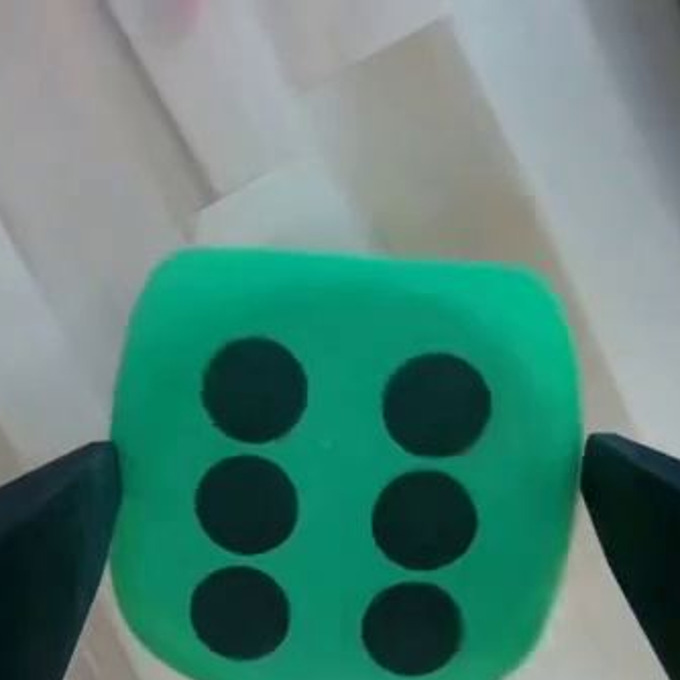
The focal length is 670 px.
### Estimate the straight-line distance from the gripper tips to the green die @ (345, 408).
approx 1.3cm

